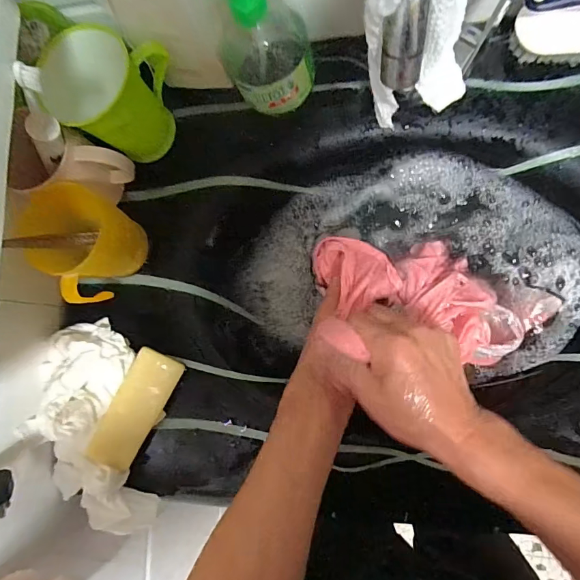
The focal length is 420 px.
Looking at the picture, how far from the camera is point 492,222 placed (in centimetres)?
46.0

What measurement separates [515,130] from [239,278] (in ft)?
1.107

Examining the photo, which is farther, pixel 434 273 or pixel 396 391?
pixel 434 273

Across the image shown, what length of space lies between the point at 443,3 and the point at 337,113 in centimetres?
26.8

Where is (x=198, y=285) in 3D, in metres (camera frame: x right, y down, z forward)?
(-0.109, -0.005, 0.510)

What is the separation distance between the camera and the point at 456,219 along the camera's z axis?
47.0 centimetres

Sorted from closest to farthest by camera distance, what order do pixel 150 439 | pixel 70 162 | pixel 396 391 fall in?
pixel 396 391, pixel 70 162, pixel 150 439

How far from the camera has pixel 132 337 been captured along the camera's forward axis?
0.486 meters

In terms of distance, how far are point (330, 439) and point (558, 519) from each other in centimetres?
16.8

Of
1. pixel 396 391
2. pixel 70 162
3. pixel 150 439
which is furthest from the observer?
pixel 150 439

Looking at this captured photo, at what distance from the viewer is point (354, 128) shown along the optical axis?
0.487 metres

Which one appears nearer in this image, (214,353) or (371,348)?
(371,348)

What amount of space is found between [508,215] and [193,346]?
1.252 feet

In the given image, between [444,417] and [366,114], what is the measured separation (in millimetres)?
341

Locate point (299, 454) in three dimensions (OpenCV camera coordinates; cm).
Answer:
(0.8, 13.5, 34.3)

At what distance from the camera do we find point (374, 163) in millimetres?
494

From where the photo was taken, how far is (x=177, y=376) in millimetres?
463

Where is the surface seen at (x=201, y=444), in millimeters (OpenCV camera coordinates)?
(-96, 169, 461)

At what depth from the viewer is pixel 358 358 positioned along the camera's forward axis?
12.72 inches

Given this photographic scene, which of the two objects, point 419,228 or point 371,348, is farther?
point 419,228

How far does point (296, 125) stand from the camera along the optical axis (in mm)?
497

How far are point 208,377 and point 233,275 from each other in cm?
12.6

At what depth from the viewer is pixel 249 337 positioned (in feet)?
1.653
